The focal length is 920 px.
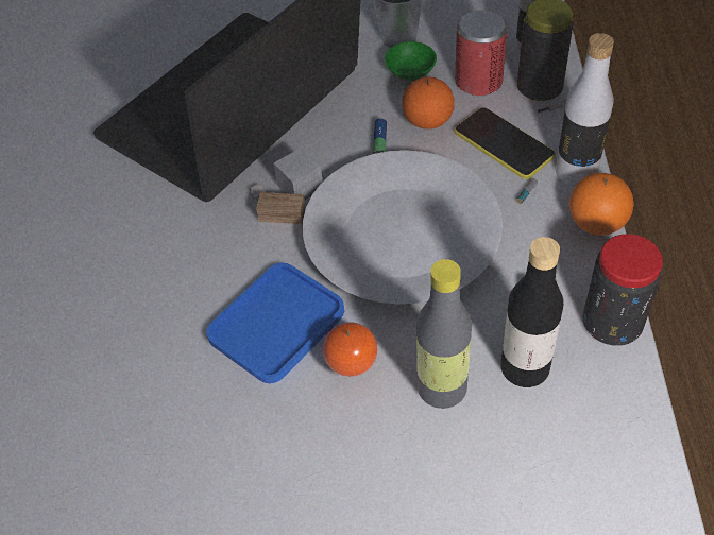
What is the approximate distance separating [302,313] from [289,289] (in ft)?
0.14

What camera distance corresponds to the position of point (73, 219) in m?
1.30

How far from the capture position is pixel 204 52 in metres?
1.48

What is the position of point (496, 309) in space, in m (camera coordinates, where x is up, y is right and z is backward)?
(-0.053, 0.178, -1.166)

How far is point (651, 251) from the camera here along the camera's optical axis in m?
1.04

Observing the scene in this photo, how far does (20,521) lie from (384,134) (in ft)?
2.31

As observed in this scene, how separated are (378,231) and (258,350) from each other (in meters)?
0.24

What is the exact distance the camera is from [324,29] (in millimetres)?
1302

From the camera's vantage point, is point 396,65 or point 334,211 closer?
point 334,211

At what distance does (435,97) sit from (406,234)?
21.5 cm

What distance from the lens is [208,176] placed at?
1.26 metres

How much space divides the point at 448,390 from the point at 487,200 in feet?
1.03

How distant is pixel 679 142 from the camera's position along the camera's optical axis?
2156mm

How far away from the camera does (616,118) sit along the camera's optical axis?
7.274 feet

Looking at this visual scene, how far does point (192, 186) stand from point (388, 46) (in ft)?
1.35

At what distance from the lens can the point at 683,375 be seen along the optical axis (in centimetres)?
178.1

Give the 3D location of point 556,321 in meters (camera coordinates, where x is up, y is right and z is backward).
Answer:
(-0.058, 0.217, -0.995)

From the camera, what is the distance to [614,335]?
1.10 m

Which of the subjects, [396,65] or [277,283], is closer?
[277,283]

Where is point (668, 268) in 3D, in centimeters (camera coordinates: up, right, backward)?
(-0.1, 66.4, -193.8)
